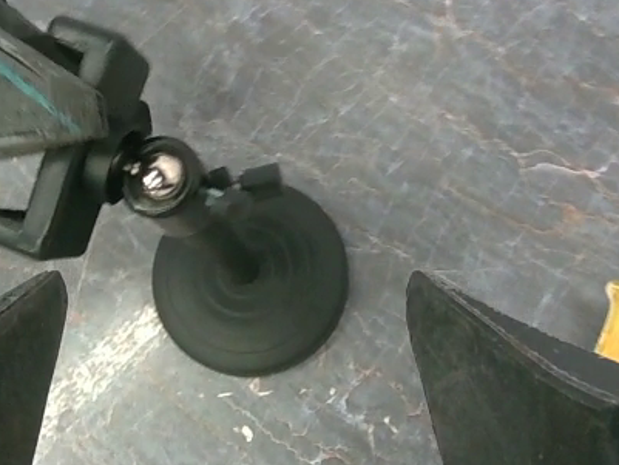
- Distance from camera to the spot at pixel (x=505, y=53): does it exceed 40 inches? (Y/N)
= N
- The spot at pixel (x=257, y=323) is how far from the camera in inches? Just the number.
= 13.0
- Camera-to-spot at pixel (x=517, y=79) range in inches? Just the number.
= 14.7
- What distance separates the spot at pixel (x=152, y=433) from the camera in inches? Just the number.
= 13.0
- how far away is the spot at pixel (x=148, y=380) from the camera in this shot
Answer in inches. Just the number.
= 13.3
